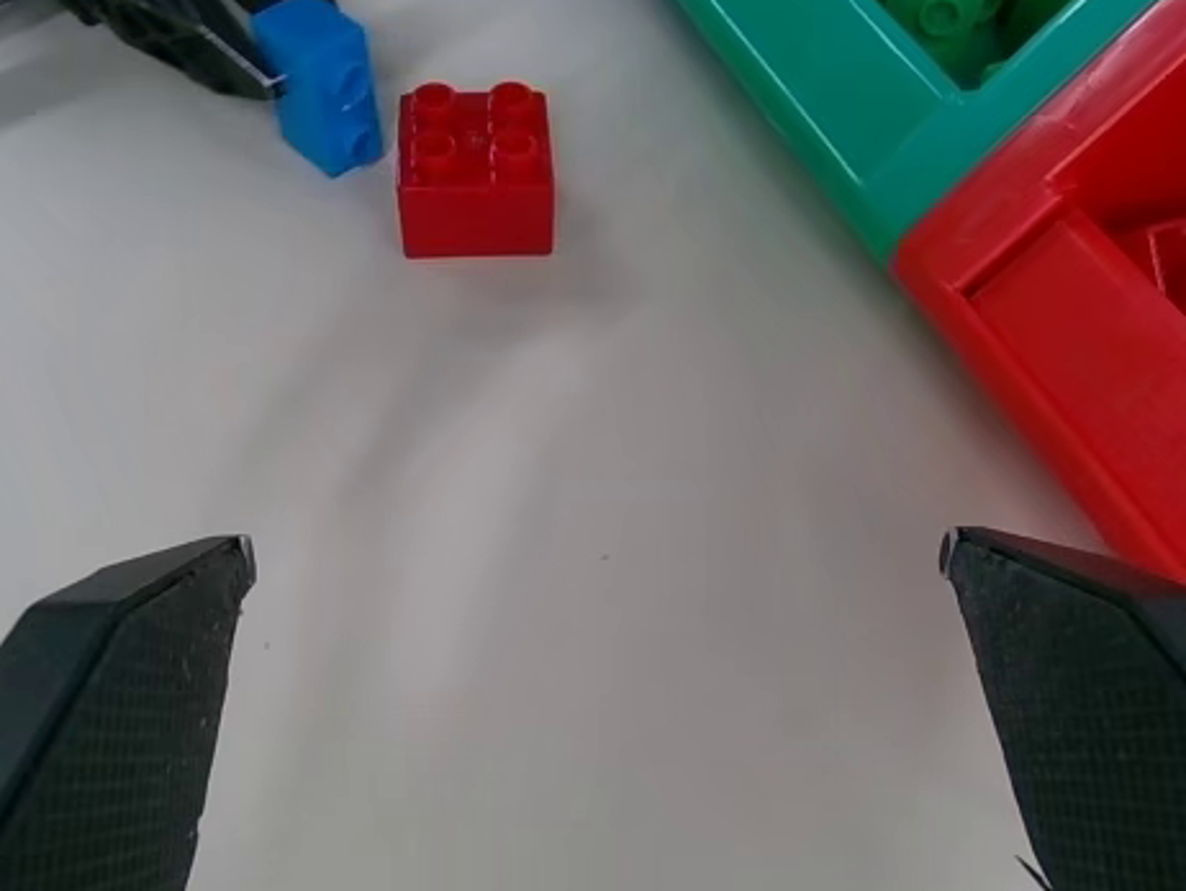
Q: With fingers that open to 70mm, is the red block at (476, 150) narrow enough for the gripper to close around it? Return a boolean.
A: True
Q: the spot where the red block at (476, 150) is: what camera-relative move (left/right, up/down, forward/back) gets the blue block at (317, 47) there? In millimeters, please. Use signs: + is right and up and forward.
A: 31, -19, 5
